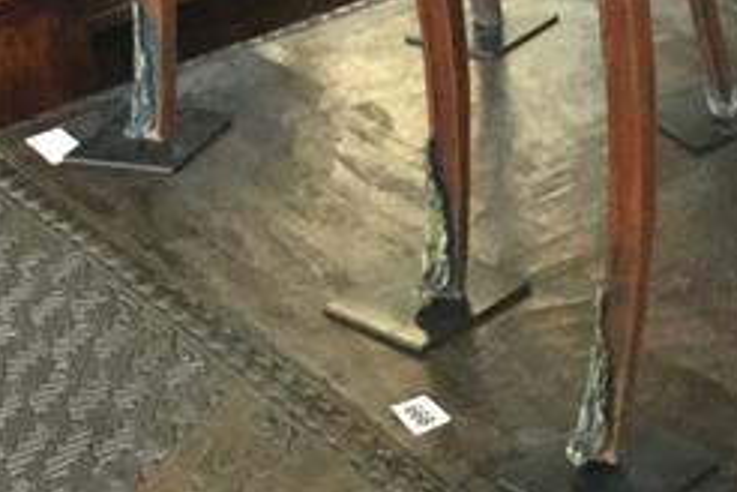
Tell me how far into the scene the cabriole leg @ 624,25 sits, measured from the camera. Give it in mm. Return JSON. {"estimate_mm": 1467}
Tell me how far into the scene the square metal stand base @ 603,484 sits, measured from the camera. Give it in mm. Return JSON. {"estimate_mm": 1482}
